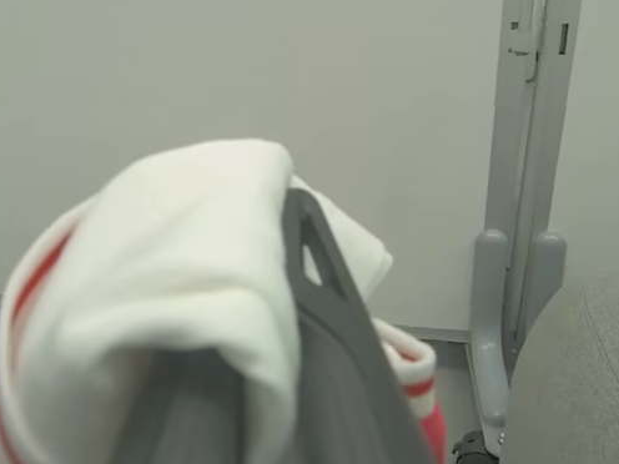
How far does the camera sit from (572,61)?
70.6cm

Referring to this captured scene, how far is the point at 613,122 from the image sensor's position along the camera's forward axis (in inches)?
28.80

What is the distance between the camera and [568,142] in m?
0.749

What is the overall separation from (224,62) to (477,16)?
0.307 m

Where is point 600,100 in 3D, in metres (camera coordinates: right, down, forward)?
(0.332, -0.152, 0.722)

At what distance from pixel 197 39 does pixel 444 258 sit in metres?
0.431

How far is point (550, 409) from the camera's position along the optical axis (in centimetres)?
47.7

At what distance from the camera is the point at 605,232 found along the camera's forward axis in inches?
31.15

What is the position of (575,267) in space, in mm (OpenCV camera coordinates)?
(331, 42, 815)

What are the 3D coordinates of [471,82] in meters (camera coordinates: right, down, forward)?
(0.190, -0.177, 0.731)

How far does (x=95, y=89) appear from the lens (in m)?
0.783

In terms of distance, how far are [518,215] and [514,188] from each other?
1.42 inches

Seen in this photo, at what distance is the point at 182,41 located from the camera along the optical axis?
29.23 inches

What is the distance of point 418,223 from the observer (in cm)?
82.0

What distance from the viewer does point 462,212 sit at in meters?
0.806
